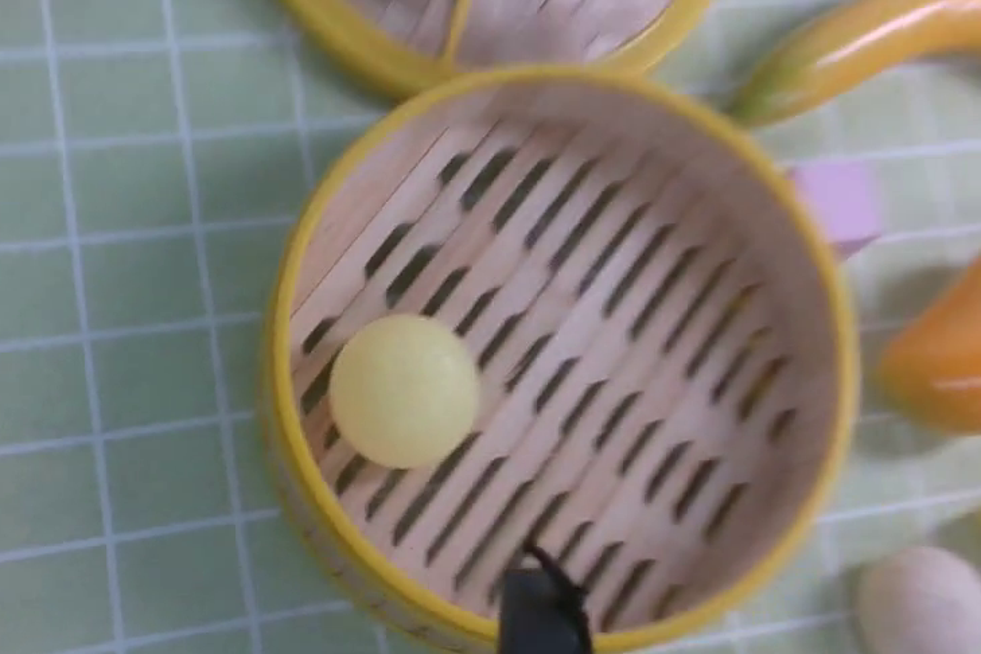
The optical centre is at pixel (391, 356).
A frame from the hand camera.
Q: Locate the smooth pale yellow bun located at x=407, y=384 in 3D relative to the camera. Output x, y, z in inches, where the axes are x right, y down, z forward.
A: (0.2, 0.4, 16.1)
